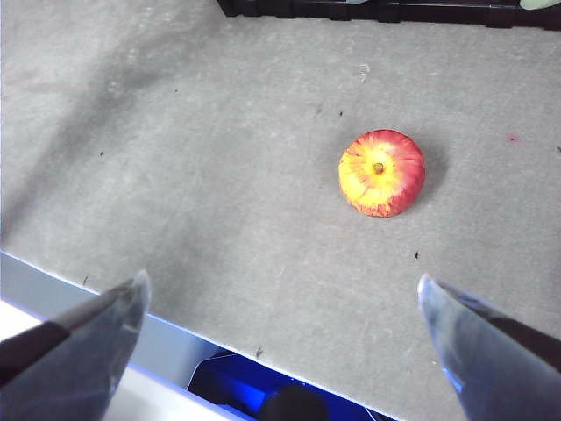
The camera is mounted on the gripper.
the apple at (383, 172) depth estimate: 31.3 cm
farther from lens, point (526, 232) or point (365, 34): point (365, 34)
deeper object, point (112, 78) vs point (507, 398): point (112, 78)
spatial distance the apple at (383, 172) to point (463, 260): 10.2 cm
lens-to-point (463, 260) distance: 33.0 cm
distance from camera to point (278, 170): 41.0 cm
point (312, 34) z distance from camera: 45.8 cm
